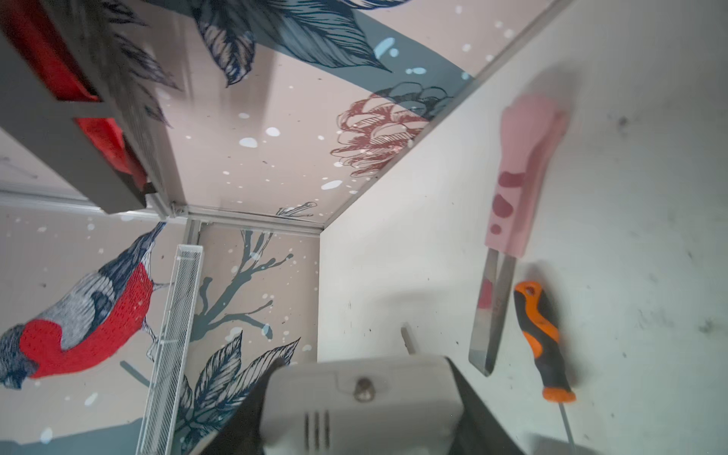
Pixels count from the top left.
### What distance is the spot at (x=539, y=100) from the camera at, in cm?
20.3

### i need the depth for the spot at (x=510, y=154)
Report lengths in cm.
22.0

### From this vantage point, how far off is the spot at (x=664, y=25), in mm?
165

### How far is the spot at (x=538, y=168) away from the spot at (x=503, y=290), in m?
0.107

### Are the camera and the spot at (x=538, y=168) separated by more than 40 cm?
No.

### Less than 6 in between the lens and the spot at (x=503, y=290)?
No.

